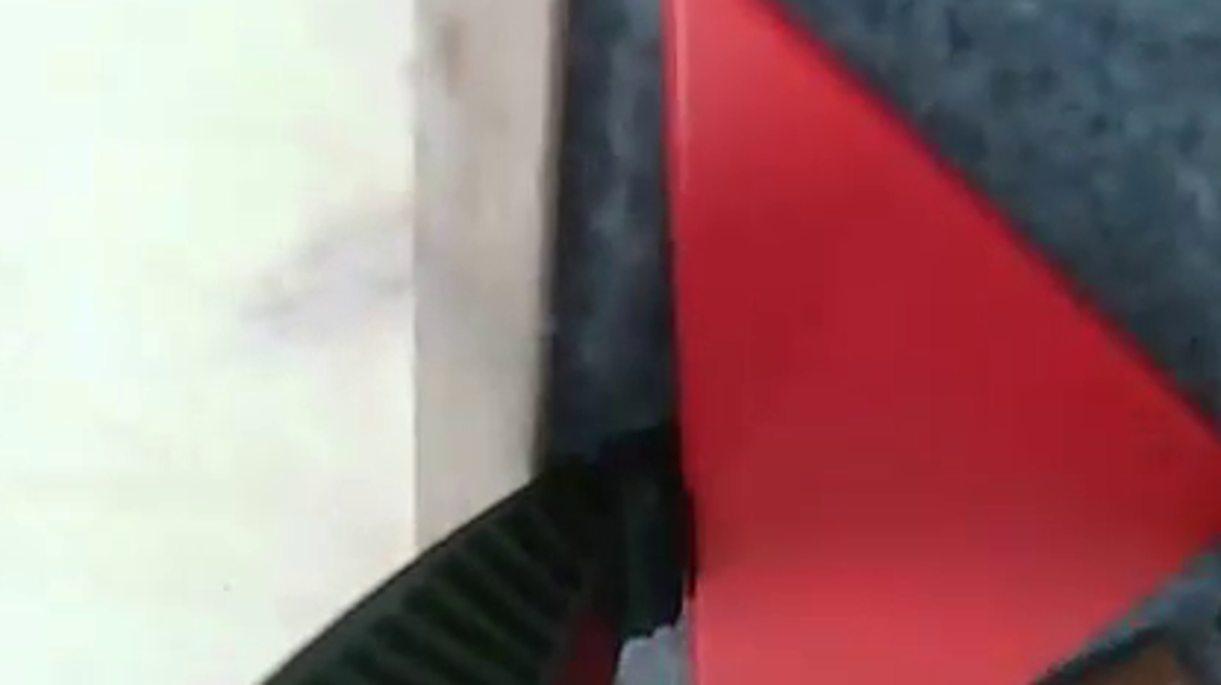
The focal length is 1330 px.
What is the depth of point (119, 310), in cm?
11.0
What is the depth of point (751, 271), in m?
0.103
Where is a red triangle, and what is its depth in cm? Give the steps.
Pixel: (898, 386)
Endpoints: (680, 412), (1177, 390)
Size in pixels = sqrt((1177 - 680)^2 + (412 - 390)^2) = 497 px
Physical size: about 4.0 cm
Distance = focal length * physical size / size in pixels = 1330 * 4.0 / 497 = 10.7 cm
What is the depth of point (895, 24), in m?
0.100
